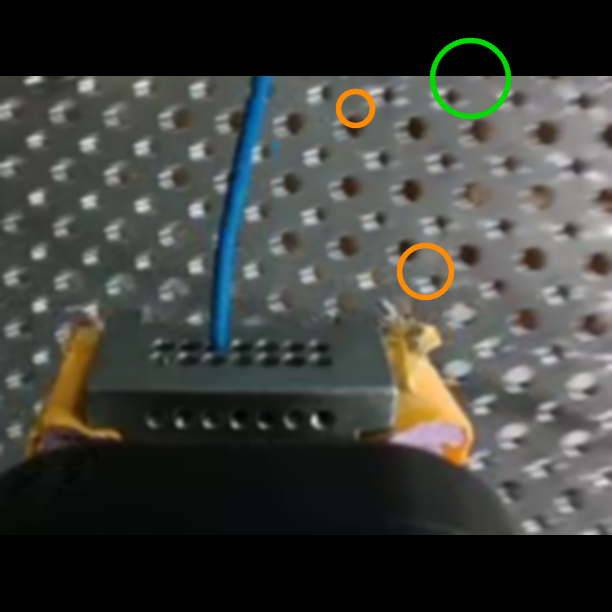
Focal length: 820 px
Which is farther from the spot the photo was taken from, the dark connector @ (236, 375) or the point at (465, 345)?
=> The more distant is the point at (465, 345).
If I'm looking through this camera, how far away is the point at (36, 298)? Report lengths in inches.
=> It's about 12.5 in away.
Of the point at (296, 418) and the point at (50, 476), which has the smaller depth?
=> The nearer one is the point at (50, 476).
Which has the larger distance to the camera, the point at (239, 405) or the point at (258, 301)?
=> The point at (258, 301).
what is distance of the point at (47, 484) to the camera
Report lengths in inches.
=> Roughly 3.2 in.
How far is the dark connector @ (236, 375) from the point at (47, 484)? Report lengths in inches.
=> My estimate is 1.4 in.
